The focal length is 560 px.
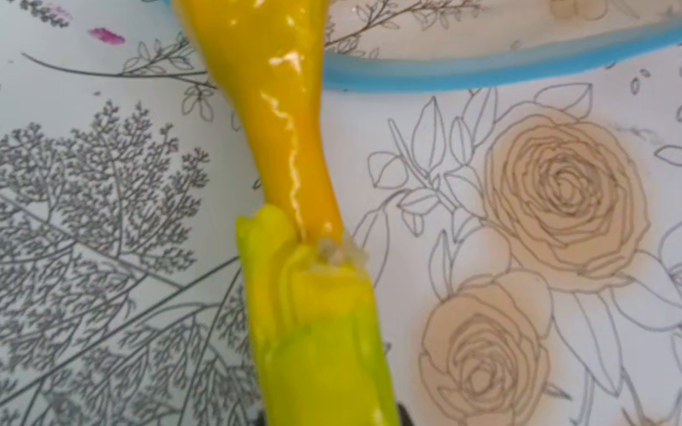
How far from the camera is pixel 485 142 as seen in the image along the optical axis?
136 mm

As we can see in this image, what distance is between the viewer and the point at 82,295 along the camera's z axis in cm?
11.8

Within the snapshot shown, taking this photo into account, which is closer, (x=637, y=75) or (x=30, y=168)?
(x=30, y=168)

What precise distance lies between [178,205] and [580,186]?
0.304ft

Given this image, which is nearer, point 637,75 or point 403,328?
point 403,328

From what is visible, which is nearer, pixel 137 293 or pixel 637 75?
pixel 137 293

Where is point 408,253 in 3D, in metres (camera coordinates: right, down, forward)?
(0.015, 0.007, 0.128)

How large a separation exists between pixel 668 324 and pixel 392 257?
6.1cm

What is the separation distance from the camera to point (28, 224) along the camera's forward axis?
0.394 ft

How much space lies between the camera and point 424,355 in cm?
12.4

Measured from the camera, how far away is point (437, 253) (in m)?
0.129

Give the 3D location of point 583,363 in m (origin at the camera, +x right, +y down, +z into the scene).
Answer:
(0.051, 0.028, 0.127)

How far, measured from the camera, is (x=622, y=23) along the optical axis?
0.485 feet

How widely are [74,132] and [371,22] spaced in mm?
75

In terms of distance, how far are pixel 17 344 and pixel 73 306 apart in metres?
0.012

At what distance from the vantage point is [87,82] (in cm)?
12.8

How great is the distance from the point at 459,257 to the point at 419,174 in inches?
0.76

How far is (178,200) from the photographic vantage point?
125mm

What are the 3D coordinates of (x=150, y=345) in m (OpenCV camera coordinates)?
(-0.038, 0.024, 0.118)

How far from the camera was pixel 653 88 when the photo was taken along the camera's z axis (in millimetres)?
144

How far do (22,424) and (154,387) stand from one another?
0.024 metres
